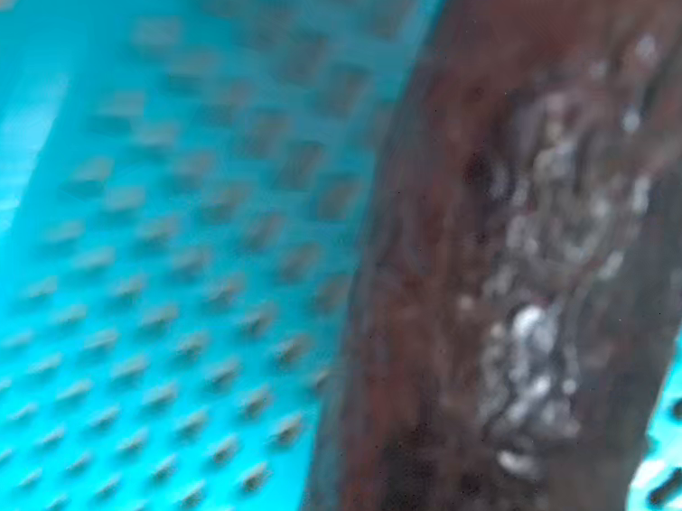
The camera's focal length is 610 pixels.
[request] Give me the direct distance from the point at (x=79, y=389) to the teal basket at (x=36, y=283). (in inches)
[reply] The 3D distance between the point at (x=79, y=389) and the teal basket at (x=36, y=283) comes to 1.0 in.
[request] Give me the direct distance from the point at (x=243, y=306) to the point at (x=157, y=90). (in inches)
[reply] The 3D distance between the point at (x=243, y=306) and the point at (x=157, y=90) comes to 1.7 in.
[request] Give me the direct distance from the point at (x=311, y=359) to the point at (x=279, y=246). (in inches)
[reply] The 3D distance between the point at (x=311, y=359) and the point at (x=279, y=246) comes to 0.9 in.
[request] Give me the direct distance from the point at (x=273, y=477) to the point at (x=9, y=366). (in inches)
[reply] The 3D distance between the point at (x=273, y=477) and the point at (x=9, y=366) comes to 2.8 in.
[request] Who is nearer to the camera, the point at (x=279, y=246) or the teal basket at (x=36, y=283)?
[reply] Of the point at (x=279, y=246) and the teal basket at (x=36, y=283), the shallower in depth is the point at (x=279, y=246).
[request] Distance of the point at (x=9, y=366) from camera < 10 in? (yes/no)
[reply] Yes.
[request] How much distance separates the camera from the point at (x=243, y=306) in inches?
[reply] Looking through the camera, the point at (x=243, y=306) is about 5.2 in away.
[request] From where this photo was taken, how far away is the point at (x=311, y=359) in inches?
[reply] Along the camera's viewing axis, the point at (x=311, y=359) is 5.1 in out.
